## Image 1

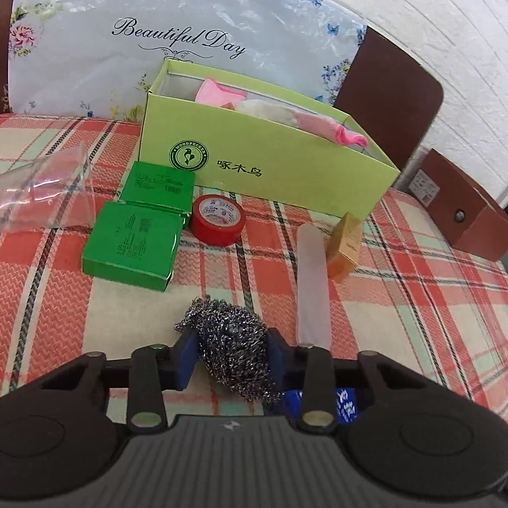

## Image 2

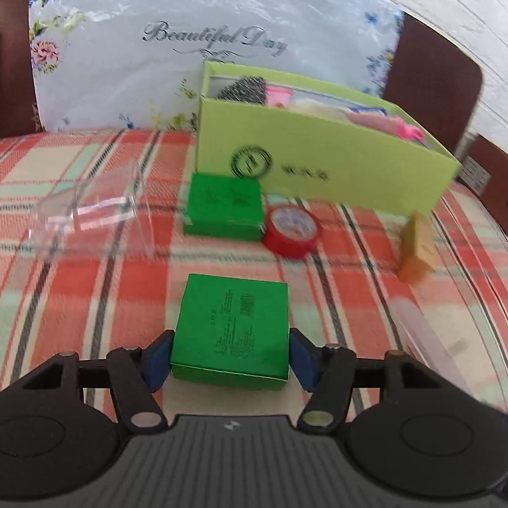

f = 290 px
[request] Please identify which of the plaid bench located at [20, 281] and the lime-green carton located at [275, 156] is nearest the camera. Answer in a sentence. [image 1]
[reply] I'd say the plaid bench.
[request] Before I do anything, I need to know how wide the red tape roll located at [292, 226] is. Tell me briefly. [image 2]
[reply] Roughly 1.6 inches.
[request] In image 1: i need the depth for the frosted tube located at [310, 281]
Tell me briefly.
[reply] Looks like 9.3 inches.
